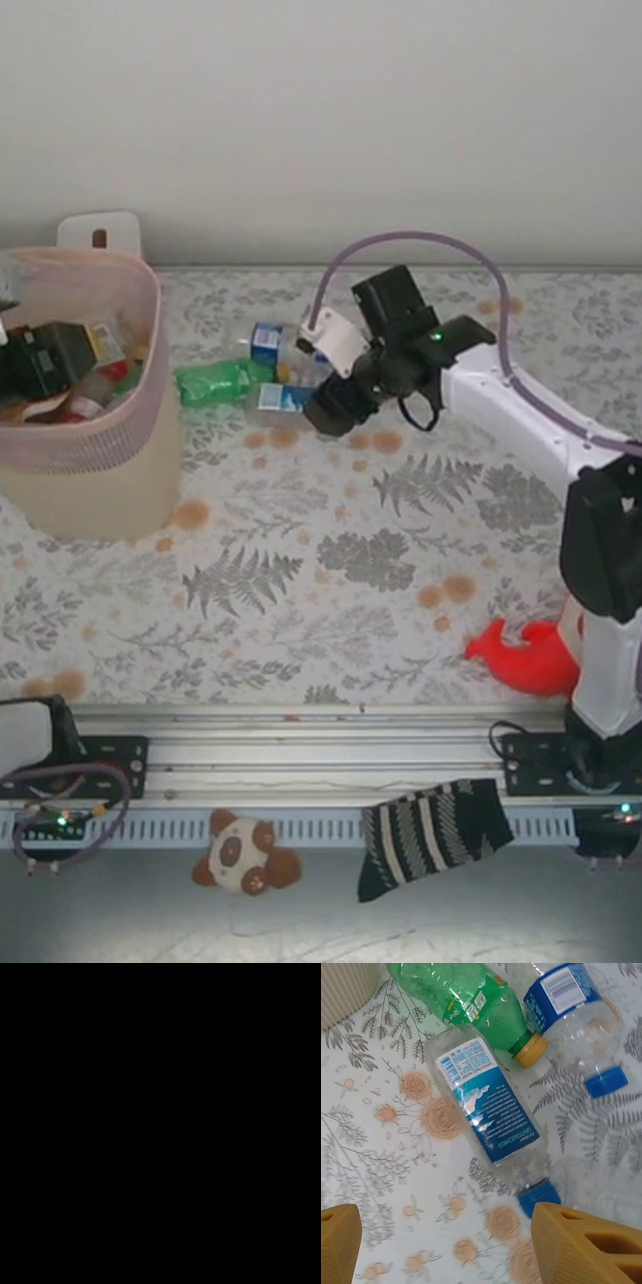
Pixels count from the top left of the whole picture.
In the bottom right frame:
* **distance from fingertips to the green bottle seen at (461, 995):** 18.5 centimetres
